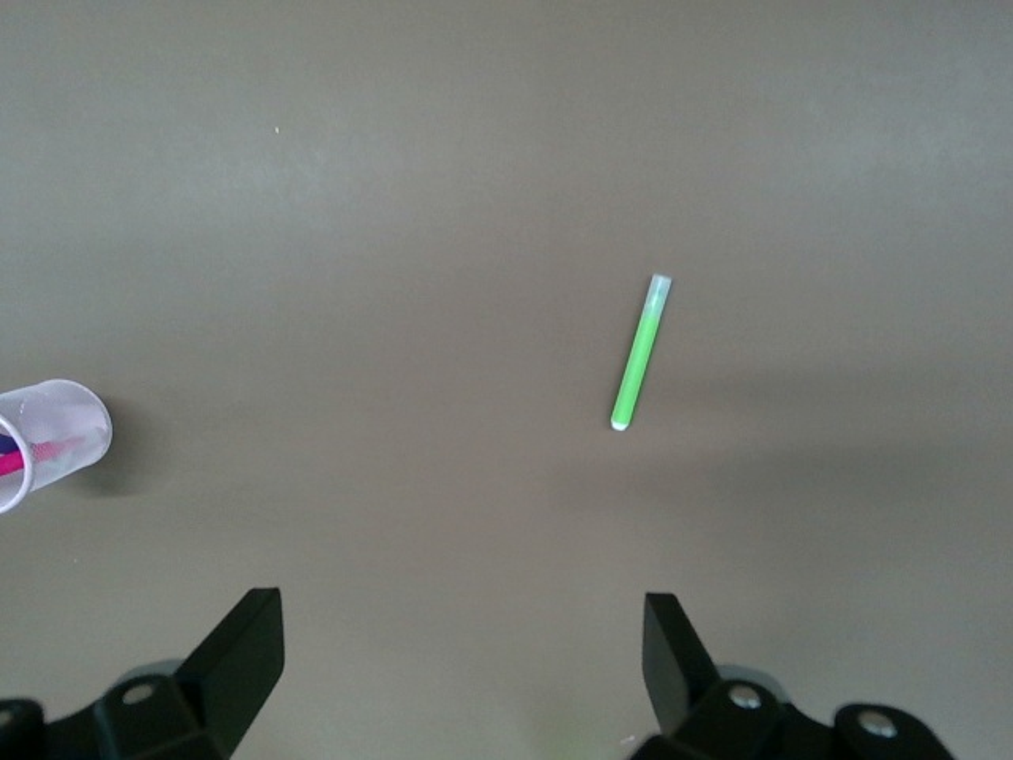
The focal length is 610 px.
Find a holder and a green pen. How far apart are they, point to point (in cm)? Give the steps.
Holder: pixel (62, 425), depth ≈ 49.3 cm
Green pen: pixel (641, 353), depth ≈ 50.8 cm
Gap in the image plane ≈ 47.6 cm
Depth gap = 50.8 − 49.3 = 1.5 cm
Distance = √(gap in the image plane² + depth gap²) = √(47.6² + 1.5²) = 47.6 cm
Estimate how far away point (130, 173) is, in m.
0.498
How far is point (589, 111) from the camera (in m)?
0.477
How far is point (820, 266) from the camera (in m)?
0.497
